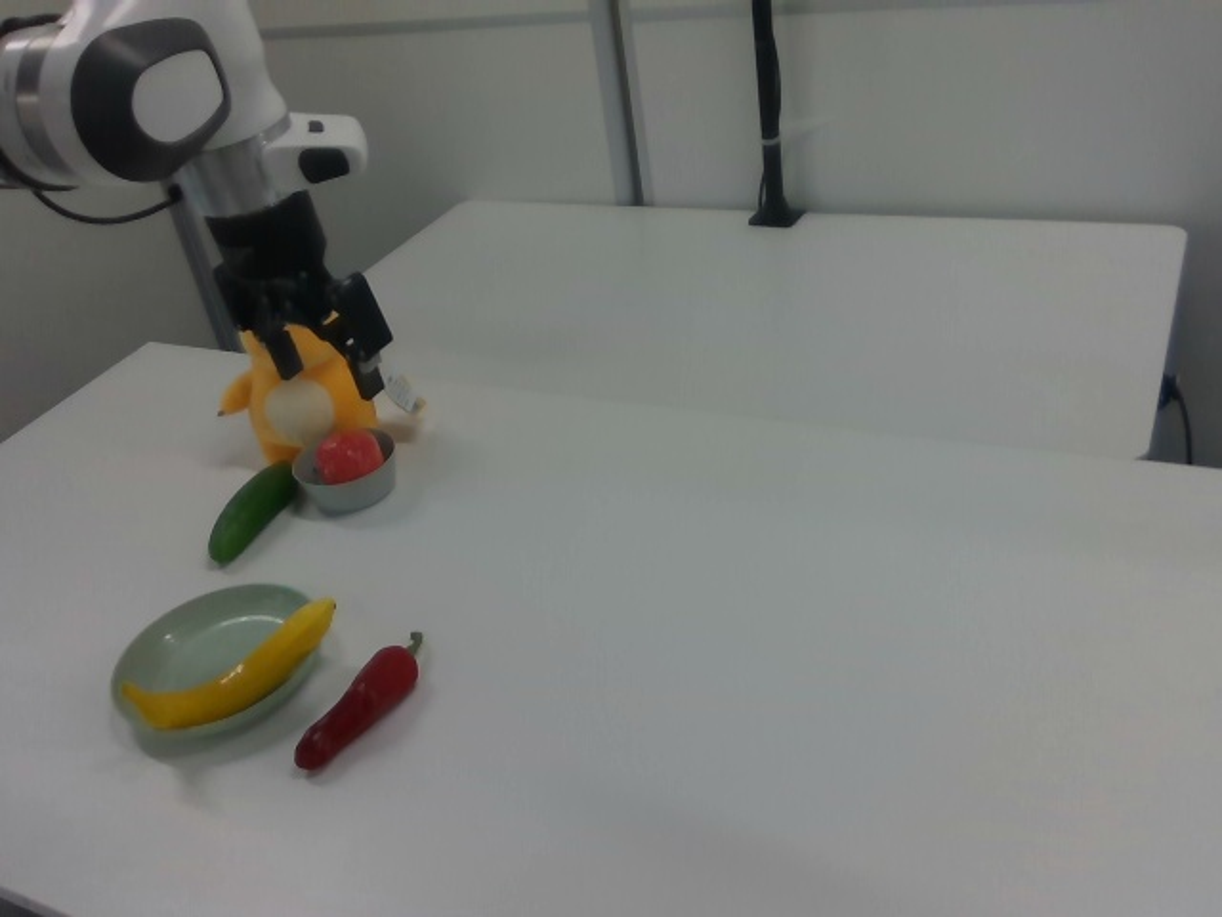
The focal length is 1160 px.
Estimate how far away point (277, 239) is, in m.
0.81
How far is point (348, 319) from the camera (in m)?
0.84
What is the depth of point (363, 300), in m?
0.84
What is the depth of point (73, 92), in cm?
65.4
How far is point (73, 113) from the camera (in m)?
0.66
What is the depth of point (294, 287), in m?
0.85
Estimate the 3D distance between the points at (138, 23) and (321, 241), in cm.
20.3
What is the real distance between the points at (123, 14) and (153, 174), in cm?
9.2
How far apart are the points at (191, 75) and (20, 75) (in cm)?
9.4
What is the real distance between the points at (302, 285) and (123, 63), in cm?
21.6
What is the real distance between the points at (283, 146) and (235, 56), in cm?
6.3
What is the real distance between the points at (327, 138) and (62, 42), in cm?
17.7
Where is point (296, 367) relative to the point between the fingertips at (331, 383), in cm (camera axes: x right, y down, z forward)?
-3.4, -1.4, 2.3
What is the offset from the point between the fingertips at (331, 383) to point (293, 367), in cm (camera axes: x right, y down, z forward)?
-3.6, -1.4, 2.0
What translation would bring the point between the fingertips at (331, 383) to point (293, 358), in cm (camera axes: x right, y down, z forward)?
-3.6, -2.1, 1.8
